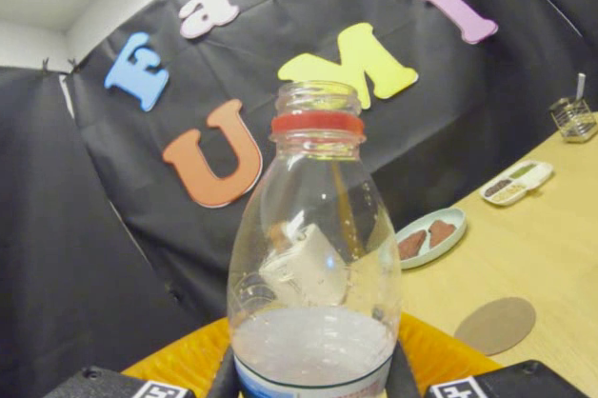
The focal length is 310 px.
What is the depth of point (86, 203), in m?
0.816
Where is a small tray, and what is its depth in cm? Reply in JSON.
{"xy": [528, 172], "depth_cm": 59.1}
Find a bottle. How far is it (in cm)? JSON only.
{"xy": [312, 291], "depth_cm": 8.6}
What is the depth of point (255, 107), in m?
0.891
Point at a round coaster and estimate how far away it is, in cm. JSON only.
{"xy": [498, 325], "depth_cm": 27.8}
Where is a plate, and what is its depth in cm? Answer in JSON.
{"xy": [451, 215], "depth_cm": 62.7}
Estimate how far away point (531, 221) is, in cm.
43.9
